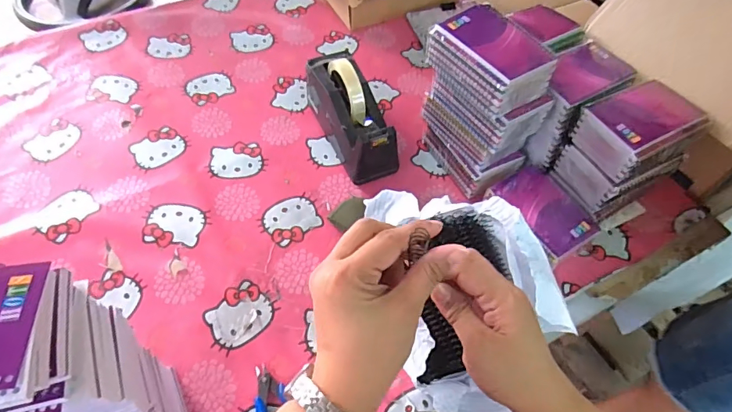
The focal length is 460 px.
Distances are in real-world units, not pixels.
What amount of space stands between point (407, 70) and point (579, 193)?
1.299 ft

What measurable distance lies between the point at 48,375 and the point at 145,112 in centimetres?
57.5

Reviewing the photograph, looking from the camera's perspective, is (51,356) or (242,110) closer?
(51,356)

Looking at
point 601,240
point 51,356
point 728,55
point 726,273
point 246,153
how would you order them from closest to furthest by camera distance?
point 51,356, point 728,55, point 601,240, point 246,153, point 726,273

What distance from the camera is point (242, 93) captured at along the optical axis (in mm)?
803

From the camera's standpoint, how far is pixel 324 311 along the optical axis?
0.279 m

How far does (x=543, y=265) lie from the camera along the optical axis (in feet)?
1.634

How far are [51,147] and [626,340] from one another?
1.320 m

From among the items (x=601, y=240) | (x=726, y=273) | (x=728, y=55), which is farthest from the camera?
(x=726, y=273)

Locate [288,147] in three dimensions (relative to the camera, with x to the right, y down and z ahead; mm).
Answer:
(-126, -94, 736)

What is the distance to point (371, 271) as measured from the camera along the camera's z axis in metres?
0.281

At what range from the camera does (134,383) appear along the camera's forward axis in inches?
14.78

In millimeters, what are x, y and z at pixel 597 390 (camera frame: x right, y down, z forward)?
(589, 468, 1157)

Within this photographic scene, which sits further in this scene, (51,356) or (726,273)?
(726,273)

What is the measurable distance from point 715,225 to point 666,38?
29.2 centimetres

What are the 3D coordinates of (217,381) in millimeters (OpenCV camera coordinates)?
(-173, 203, 530)

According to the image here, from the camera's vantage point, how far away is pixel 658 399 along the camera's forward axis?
0.841 m

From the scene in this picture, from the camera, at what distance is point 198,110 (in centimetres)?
77.1

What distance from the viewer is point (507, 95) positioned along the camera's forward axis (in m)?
0.530

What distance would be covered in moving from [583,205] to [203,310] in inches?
20.70

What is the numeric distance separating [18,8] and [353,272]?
66.42 inches

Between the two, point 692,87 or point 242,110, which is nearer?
point 692,87

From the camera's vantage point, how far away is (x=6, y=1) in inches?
61.40
